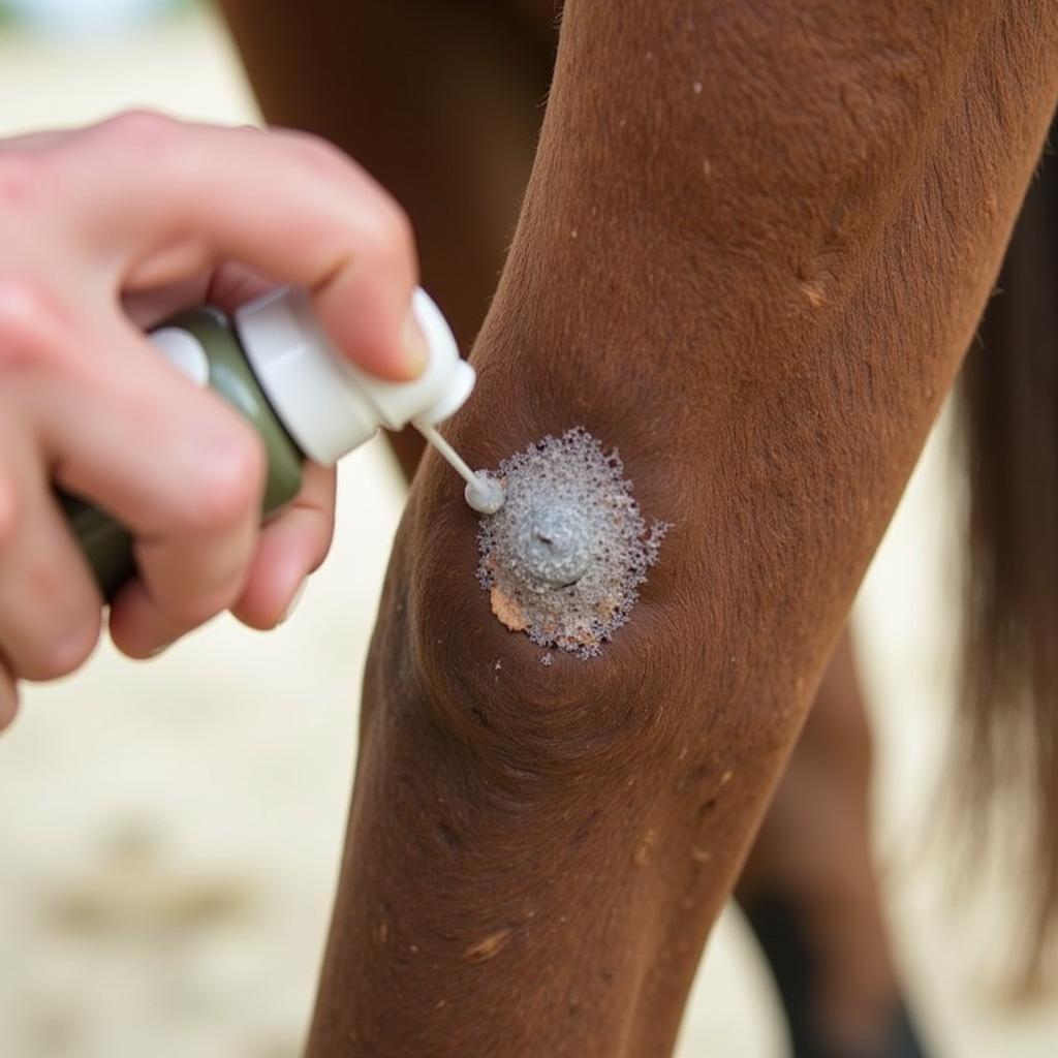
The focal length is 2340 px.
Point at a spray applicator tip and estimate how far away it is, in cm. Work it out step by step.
Position in the image: (476, 483)
Edge pixels: (421, 423), (498, 509)
Apparent size = √((498 − 421)² + (509 − 423)²) = 115 px
True size ≈ 2.5 cm
Distance = focal length × true size ÷ apparent size = 2340 × 2.5 ÷ 115 = 50.9 cm
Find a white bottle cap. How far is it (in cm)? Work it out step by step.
Position in the image: (337, 382)
Edge pixels: (248, 356), (466, 399)
Apparent size = √((466 − 248)² + (399 − 356)²) = 222 px
True size ≈ 4.2 cm
Distance = focal length × true size ÷ apparent size = 2340 × 4.2 ÷ 222 = 44.3 cm
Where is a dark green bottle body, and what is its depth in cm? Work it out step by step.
Position in the image: (237, 395)
Edge pixels: (95, 577), (252, 371)
Apparent size = √((252 − 95)² + (577 − 371)²) = 259 px
True size ≈ 4.9 cm
Distance = focal length × true size ÷ apparent size = 2340 × 4.9 ÷ 259 = 44.3 cm
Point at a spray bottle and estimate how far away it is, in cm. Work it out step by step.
Position in the image: (296, 402)
Edge pixels: (60, 497), (457, 351)
Apparent size = √((457 − 60)² + (497 − 351)²) = 423 px
True size ≈ 8.1 cm
Distance = focal length × true size ÷ apparent size = 2340 × 8.1 ÷ 423 = 44.8 cm
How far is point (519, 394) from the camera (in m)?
0.50
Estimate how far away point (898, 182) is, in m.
0.49
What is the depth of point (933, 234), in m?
0.51
